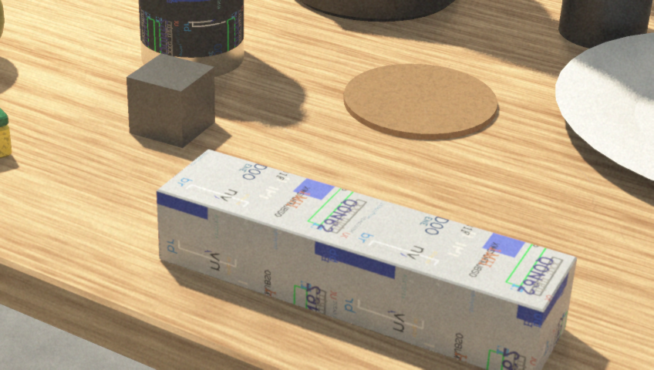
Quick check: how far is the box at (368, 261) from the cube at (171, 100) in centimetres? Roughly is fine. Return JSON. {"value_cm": 20}
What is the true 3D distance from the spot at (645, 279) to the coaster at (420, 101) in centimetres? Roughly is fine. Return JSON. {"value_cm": 20}
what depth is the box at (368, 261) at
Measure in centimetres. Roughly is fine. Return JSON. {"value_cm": 55}
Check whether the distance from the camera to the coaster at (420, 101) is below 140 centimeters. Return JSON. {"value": true}
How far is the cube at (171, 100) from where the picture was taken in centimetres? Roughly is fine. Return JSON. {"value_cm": 70}
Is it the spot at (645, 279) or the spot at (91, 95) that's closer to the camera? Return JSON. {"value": "spot at (645, 279)"}
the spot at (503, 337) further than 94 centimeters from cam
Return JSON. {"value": false}
